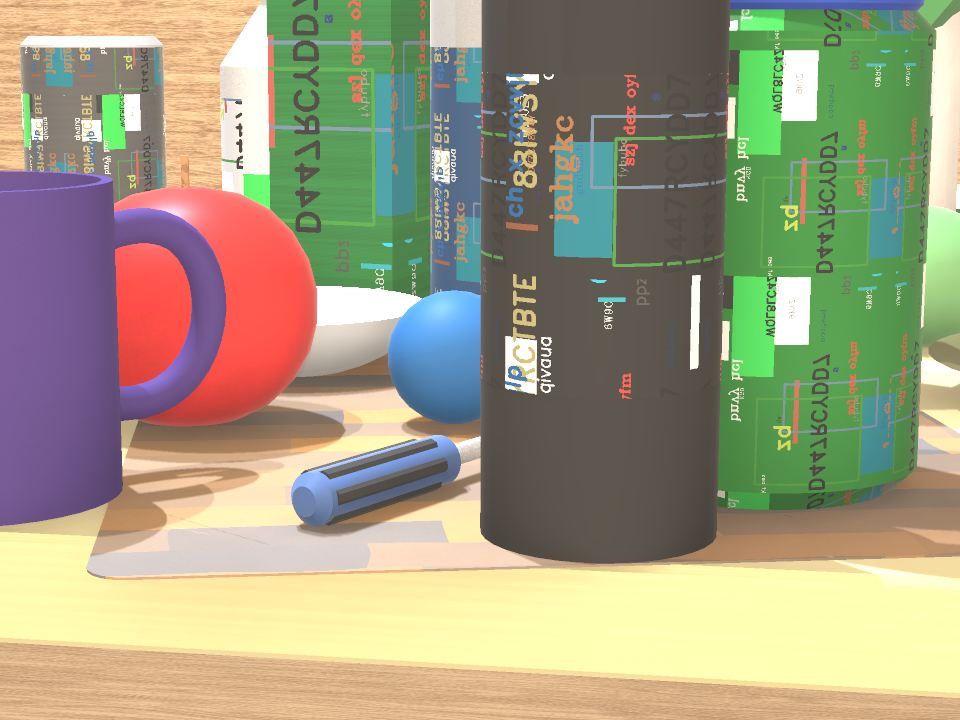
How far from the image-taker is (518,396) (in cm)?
44.3

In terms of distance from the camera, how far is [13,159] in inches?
150.73

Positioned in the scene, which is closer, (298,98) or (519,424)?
(519,424)

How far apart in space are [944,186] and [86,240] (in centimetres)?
53.1

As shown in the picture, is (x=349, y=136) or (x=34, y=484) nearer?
(x=34, y=484)

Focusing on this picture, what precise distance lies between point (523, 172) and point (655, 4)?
49 millimetres

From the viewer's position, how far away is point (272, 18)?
0.803m

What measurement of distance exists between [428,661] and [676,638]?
0.201ft

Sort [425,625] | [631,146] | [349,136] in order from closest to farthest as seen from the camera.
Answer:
[631,146], [425,625], [349,136]

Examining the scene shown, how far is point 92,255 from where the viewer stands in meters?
0.482

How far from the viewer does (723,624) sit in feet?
1.450

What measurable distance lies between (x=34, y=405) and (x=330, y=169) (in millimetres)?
348

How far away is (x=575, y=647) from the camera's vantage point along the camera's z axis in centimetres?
44.9

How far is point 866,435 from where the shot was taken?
488 mm

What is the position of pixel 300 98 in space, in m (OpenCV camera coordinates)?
(-0.078, -0.113, 0.804)

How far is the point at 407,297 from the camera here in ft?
2.347

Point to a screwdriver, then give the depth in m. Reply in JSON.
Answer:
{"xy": [378, 478], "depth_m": 0.482}

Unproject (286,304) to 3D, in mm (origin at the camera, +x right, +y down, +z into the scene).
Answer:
(-59, -17, 568)
